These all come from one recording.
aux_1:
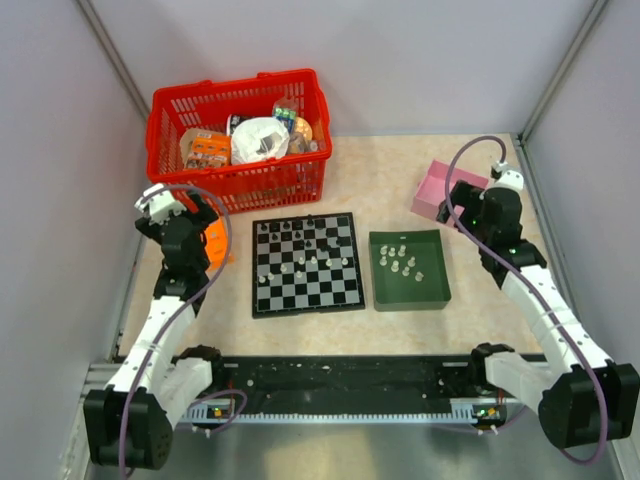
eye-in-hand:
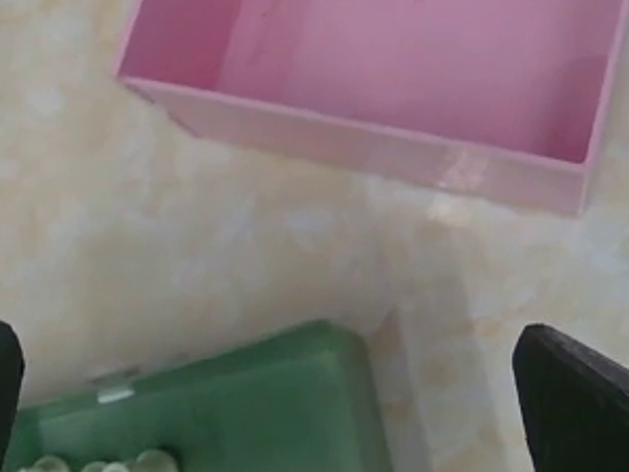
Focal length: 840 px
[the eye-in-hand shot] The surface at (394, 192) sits 0.336 m from the camera.
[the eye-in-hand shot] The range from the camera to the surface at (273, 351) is 0.333 m.
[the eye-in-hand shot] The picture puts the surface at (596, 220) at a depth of 0.314 m.
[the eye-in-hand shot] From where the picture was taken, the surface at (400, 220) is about 0.333 m away.
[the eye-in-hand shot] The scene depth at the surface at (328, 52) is 0.352 m.
